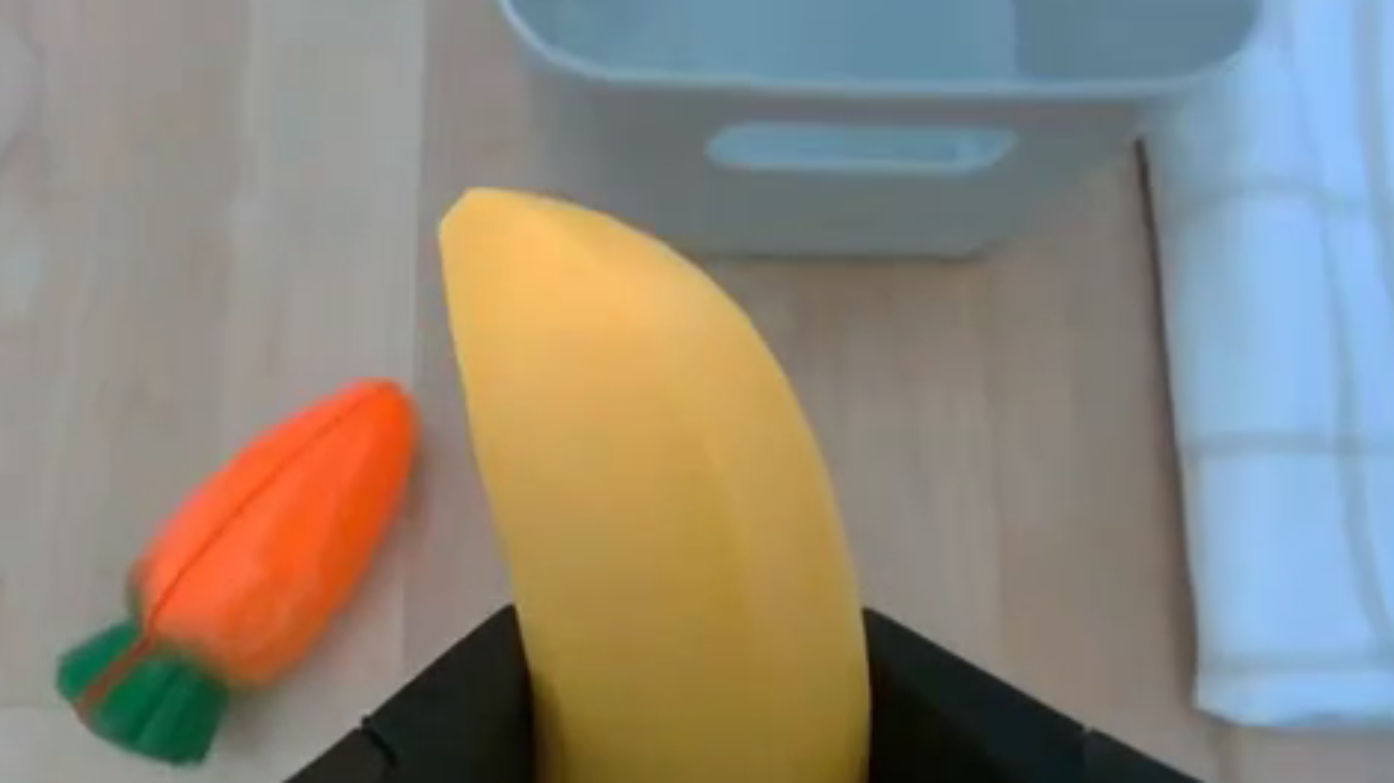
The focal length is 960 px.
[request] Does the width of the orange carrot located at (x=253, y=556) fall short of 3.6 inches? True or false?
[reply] True
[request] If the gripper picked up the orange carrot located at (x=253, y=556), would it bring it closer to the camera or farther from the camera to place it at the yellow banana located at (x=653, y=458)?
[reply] Closer
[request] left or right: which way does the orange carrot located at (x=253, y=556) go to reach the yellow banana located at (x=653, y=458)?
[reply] Right
